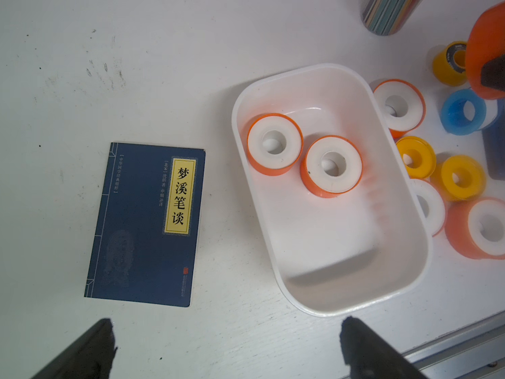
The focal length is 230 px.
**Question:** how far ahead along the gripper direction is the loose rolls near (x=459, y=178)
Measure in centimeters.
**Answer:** ~22.4cm

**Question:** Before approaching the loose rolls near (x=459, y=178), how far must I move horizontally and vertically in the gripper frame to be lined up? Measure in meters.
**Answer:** 0.303m right, then 0.025m down

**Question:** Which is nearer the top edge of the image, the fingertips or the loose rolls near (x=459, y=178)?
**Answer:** the loose rolls near (x=459, y=178)

